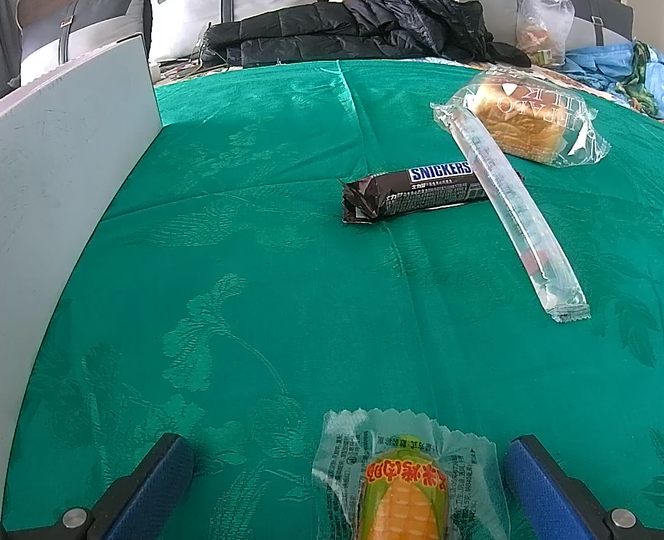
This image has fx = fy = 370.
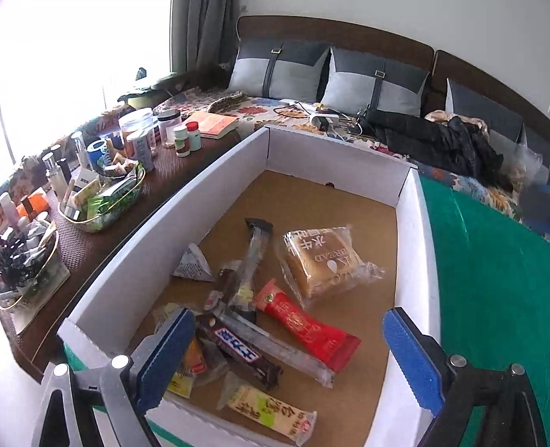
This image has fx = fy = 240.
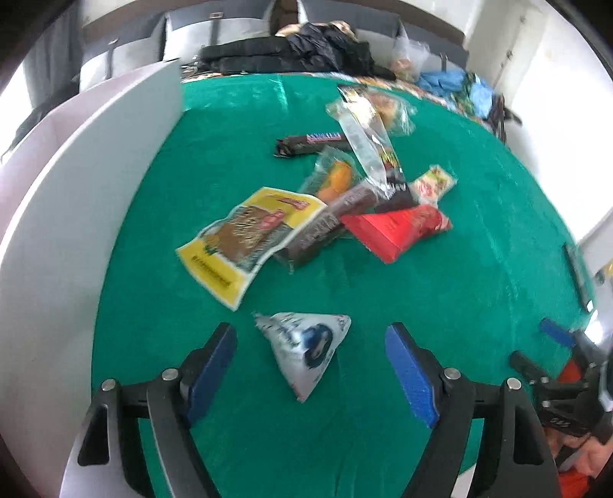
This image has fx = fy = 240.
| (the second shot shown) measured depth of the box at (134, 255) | 9 inches |
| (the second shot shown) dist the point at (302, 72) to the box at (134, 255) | 52 inches |
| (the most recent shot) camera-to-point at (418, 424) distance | 5 inches |
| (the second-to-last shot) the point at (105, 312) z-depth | 7 inches |
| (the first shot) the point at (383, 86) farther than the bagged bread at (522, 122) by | 5 inches |
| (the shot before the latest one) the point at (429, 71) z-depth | 39 inches |
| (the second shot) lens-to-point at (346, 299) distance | 11 inches |
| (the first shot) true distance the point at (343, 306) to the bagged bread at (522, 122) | 8 inches |
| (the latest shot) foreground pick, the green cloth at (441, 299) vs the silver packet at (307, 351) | The silver packet |
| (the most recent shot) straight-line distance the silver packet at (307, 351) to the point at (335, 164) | 6 inches |
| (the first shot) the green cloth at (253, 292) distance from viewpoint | 6 inches |
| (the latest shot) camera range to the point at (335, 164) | 8 inches |
